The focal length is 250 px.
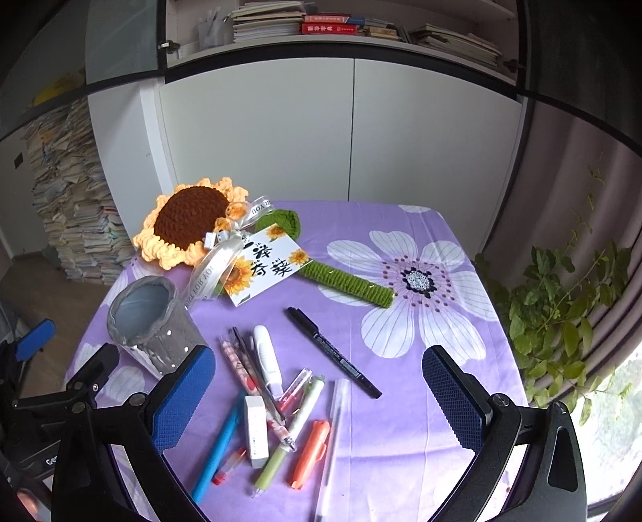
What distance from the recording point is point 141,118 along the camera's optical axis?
1.418 feet

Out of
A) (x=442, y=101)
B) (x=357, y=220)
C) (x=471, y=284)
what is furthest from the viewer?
(x=442, y=101)

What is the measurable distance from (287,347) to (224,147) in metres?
0.585

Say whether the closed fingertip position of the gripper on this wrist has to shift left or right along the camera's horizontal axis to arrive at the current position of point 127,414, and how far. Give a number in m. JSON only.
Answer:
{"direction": "left", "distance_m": 0.064}

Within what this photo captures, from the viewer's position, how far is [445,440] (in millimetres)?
171

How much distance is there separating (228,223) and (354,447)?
31.4 cm

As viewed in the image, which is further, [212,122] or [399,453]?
[212,122]

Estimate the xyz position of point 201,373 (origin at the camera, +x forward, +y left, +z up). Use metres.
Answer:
(0.093, 0.051, -0.043)

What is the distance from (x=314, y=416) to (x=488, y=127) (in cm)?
80.3

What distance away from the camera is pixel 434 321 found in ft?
0.898

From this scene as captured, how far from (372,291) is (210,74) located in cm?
64.5

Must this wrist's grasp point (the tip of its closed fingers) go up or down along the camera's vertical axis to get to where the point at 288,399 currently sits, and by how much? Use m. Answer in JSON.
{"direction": "down", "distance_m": 0.077}

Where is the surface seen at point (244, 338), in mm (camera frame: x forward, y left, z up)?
(259, 82, -70)

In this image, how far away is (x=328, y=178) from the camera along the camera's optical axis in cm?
65.7

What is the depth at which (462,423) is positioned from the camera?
6.6cm

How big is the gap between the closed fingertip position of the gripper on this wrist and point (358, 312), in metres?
0.165

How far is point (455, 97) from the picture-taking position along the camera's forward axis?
456mm

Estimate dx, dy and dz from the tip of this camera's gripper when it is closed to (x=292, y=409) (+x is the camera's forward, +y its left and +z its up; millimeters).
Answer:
(75, 25, -88)

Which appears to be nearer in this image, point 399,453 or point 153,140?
point 399,453

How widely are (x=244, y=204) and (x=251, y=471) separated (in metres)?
0.334

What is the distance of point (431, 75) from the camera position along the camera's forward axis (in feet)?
1.396

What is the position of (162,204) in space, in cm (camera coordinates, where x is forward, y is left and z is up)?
(38.1, 29.1, 13.1)

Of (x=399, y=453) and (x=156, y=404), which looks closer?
(x=156, y=404)

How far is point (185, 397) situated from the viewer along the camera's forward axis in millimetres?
77

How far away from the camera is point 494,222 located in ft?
2.397

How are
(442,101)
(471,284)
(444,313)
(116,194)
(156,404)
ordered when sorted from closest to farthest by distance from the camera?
(156,404)
(444,313)
(471,284)
(442,101)
(116,194)

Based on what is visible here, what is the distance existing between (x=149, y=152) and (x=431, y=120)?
77.4 centimetres
